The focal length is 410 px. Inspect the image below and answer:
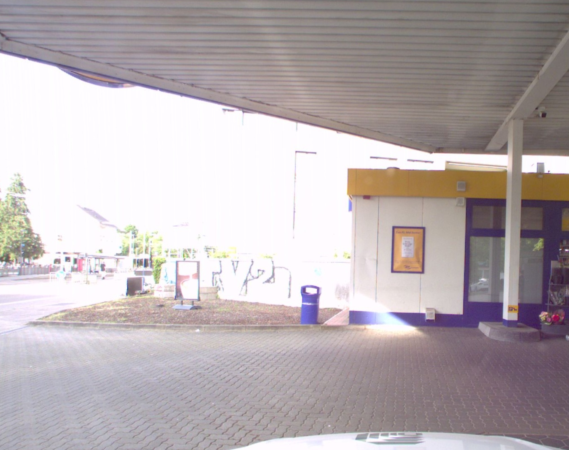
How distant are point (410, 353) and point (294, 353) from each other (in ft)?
6.58

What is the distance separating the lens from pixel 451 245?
8719mm

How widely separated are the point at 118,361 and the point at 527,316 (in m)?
8.10

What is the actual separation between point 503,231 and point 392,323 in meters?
3.26

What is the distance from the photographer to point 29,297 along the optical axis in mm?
24275

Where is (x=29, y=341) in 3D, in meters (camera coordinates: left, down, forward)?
(5.34, 2.57, 10.26)

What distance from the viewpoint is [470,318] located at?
842 centimetres

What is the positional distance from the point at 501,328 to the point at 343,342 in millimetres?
3086

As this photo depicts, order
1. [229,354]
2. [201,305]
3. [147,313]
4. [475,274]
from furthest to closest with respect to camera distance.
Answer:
[201,305] → [147,313] → [475,274] → [229,354]

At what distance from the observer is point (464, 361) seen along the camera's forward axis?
578cm

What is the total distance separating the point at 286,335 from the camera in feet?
28.5

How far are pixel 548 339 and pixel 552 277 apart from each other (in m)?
1.27

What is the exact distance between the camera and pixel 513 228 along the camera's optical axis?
7518mm

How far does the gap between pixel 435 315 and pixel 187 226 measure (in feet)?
45.5

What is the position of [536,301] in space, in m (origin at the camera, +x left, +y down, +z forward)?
(-5.65, 1.63, 8.10)

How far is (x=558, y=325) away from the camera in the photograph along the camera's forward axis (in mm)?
6818

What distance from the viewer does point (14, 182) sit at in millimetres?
77498

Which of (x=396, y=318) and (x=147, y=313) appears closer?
(x=396, y=318)

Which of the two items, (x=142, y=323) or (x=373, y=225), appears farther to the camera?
(x=142, y=323)

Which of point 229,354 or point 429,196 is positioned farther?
point 429,196

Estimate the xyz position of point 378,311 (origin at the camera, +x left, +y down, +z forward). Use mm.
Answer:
(-2159, 1918, 9012)

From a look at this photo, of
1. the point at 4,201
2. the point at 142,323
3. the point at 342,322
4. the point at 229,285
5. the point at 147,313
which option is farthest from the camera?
the point at 4,201

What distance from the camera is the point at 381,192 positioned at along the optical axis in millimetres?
9173
